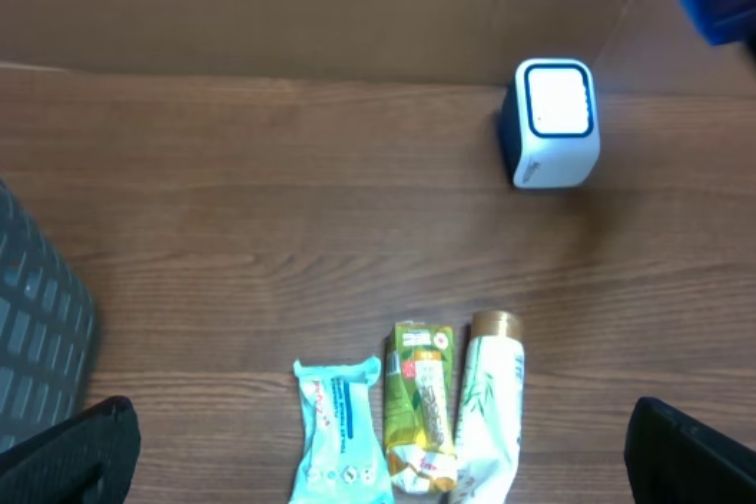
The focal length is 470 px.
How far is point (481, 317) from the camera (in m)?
0.426
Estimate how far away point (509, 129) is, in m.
0.527
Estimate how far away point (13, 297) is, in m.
0.282
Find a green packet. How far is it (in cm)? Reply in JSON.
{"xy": [421, 344], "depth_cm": 39.9}
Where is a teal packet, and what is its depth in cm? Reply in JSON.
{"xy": [341, 486], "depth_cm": 36.6}
